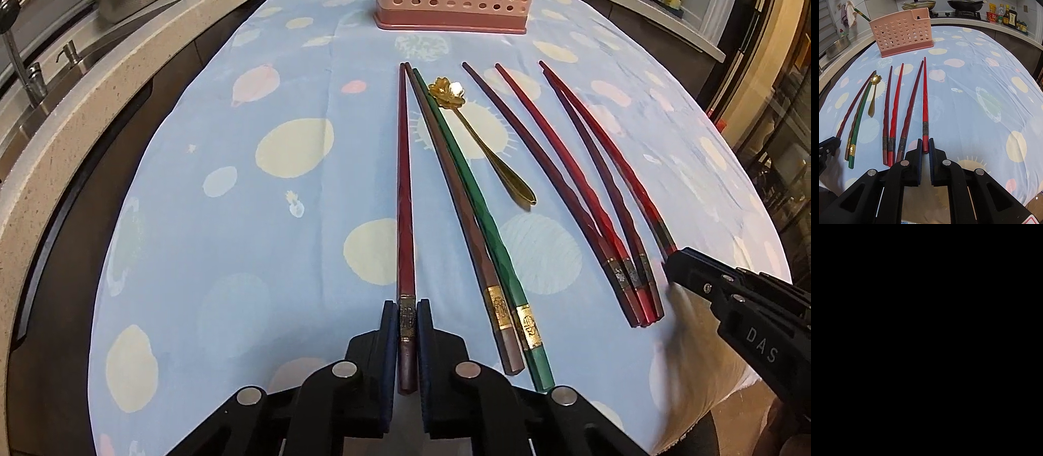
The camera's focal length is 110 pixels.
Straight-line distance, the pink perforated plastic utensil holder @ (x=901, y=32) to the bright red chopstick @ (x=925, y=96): 24.3 cm.
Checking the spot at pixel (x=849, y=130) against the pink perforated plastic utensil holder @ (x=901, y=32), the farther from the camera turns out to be the pink perforated plastic utensil holder @ (x=901, y=32).
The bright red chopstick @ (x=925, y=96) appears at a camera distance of 17.5 cm.
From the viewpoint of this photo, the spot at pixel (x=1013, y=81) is 18.6 cm away.
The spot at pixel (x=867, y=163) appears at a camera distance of 11.7 cm.
